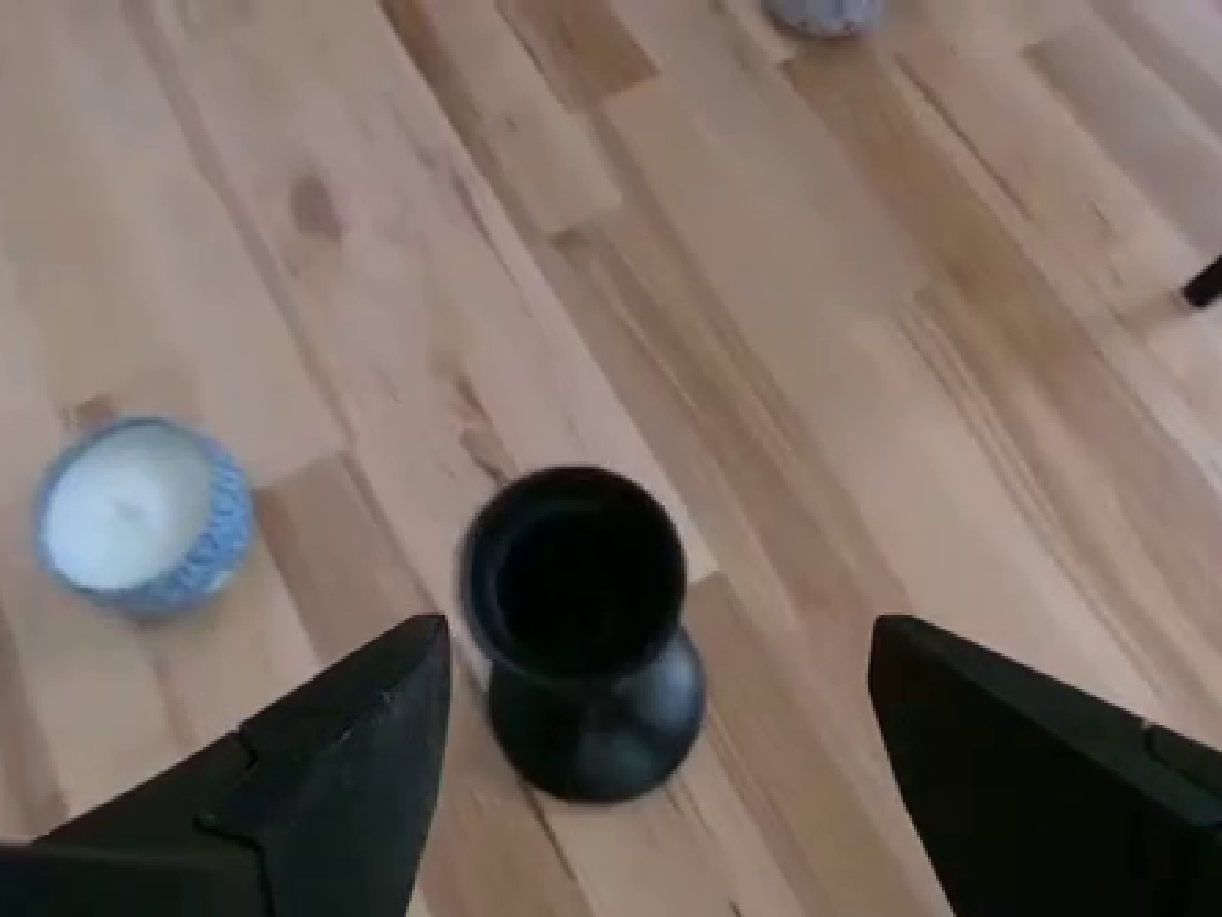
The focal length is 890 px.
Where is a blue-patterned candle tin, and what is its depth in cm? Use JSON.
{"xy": [166, 594], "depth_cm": 27.4}
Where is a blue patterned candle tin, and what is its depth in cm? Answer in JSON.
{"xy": [146, 503], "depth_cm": 27.8}
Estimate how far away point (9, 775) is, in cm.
28.5
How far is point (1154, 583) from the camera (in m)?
0.298
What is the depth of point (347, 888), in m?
0.072
